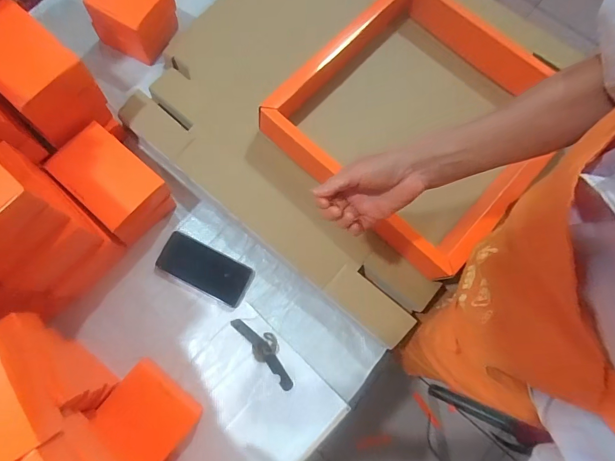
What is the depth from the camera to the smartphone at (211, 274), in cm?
63.2
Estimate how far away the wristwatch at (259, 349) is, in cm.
60.1
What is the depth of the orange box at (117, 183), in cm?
61.7
